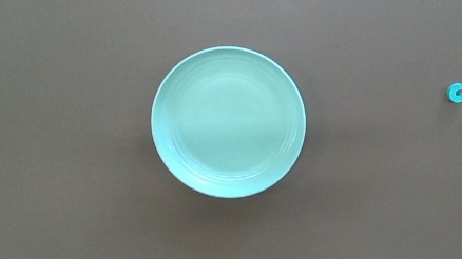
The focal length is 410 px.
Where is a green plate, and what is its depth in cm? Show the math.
Position in the image: (228, 108)
Endpoints: (152, 122), (305, 122)
Apparent size = 305 − 152 = 153 px
Actual size ≈ 19.5 cm
Depth = focal length × actual size ÷ apparent size = 410 × 19.5 ÷ 153 = 52.3 cm
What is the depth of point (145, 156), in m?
0.556
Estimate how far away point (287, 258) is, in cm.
58.7
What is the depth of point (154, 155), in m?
0.556
